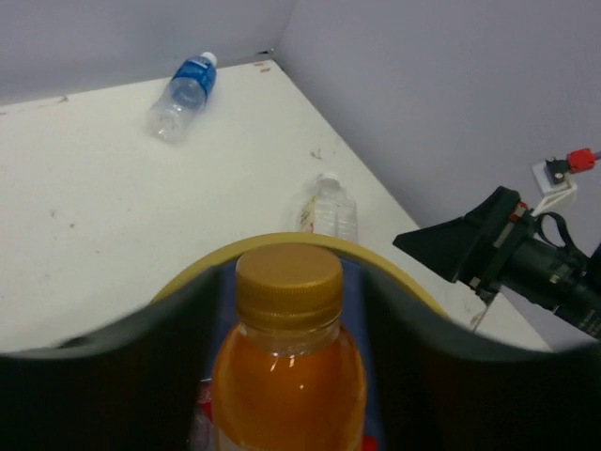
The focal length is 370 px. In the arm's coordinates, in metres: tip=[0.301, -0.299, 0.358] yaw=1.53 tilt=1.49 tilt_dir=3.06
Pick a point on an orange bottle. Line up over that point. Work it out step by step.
Orange bottle: pixel (288, 373)
Where the gripper would land: (165, 421)
Offset right in the image ≈ 0.000 m
Offset up in the image ≈ -0.034 m (measured parallel to the ground, though from here the point appears above the landing spot)
Image right, in the arm's axes = (cos(yaw), sin(yaw)) = (cos(1.53), sin(1.53)) = (0.041, 0.999)
Image up, in the arm's axes = (-sin(yaw), cos(yaw)) = (-0.999, 0.041)
Move = offset right · image right + offset up · image up = 0.000 · (0.041, 0.999) + (-0.034) · (-0.999, 0.041) = (0.034, -0.001) m
Target = tip + move = (0.301, -0.299) + (0.034, -0.001) = (0.335, -0.300) m
Length of the move = √(0.034² + (-0.001)²) = 0.034 m
Lined up before the move (within 0.02 m)? 0.034 ≥ 0.02, so no
